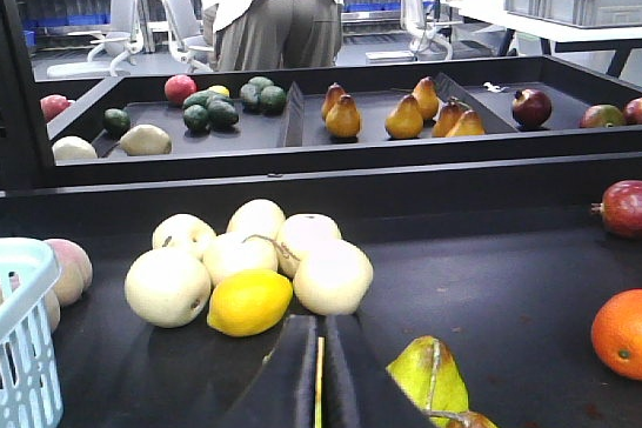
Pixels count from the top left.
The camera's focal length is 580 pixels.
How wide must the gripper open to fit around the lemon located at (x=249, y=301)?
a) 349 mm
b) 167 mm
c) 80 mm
c

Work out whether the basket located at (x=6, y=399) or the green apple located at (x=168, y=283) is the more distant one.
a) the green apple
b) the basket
a

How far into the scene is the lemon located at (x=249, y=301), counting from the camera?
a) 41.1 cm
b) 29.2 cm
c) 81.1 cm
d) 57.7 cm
d

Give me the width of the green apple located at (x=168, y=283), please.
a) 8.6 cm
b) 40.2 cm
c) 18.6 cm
a

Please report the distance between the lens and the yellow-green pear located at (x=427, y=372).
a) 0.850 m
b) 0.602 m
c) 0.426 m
c

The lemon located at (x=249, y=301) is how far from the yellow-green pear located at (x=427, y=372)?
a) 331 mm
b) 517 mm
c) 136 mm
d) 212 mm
d

